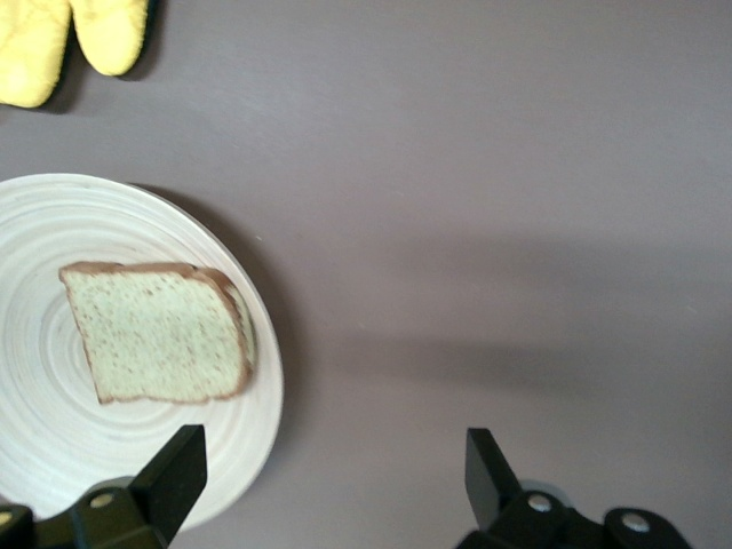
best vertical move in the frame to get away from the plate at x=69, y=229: down
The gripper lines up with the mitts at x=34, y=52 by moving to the left.
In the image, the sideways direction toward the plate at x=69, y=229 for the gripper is left.
